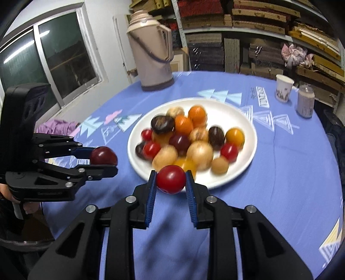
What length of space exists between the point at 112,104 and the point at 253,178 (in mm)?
576

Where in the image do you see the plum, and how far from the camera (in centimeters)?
[103,156], 15.0 centimeters

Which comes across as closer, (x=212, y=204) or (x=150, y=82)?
(x=212, y=204)

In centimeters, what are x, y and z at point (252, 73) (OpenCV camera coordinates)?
(81.0, -68.0, 99.5)

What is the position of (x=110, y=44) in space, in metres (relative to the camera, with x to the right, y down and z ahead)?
(-0.691, -1.124, 1.108)

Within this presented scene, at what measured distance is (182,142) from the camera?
0.22 meters

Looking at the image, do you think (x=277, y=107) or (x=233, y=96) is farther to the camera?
(x=233, y=96)

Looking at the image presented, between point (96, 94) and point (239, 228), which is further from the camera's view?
point (96, 94)

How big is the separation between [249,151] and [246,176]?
44 millimetres

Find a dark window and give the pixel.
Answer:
(50,56)

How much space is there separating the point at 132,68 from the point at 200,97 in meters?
1.46

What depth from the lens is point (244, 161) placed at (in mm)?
184

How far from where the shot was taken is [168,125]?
235 mm

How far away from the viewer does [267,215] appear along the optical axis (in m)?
0.13

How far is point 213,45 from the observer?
1.04 meters

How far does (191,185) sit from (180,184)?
1.6 cm

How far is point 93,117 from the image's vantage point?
0.47 meters

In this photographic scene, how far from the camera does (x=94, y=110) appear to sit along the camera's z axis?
123.9cm

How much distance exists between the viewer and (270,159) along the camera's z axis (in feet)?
0.65
